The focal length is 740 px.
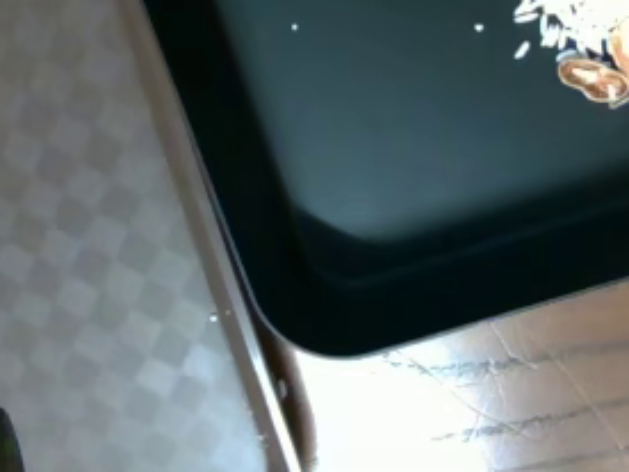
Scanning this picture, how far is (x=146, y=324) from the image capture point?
260 millimetres

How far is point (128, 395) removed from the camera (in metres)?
0.267

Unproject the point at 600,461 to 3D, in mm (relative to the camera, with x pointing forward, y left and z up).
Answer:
(250, -97, -76)

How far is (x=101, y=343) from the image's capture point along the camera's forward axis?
264 millimetres

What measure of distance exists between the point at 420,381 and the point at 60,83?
0.155 m

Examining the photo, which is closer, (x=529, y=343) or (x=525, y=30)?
(x=525, y=30)

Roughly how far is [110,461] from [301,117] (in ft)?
0.474

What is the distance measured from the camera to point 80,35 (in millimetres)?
237

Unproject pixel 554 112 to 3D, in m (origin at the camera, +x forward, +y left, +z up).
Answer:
(0.222, -0.074, 0.038)

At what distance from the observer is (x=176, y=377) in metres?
0.263

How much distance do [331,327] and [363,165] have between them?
5.2 cm

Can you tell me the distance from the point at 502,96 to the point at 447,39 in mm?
24

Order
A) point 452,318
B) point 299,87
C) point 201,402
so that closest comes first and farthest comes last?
point 452,318 → point 299,87 → point 201,402

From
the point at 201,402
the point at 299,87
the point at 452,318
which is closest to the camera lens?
the point at 452,318

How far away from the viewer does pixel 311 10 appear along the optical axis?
22.5 centimetres

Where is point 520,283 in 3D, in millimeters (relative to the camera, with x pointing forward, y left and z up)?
(211, -59, -14)

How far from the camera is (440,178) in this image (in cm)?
23.2

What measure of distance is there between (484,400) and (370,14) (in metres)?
0.132

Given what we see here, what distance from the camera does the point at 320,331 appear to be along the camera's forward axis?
0.718 ft

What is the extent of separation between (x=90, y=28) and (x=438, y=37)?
4.37 inches

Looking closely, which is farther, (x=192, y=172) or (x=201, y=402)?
(x=201, y=402)

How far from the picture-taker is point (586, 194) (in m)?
0.227

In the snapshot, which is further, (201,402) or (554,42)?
(201,402)
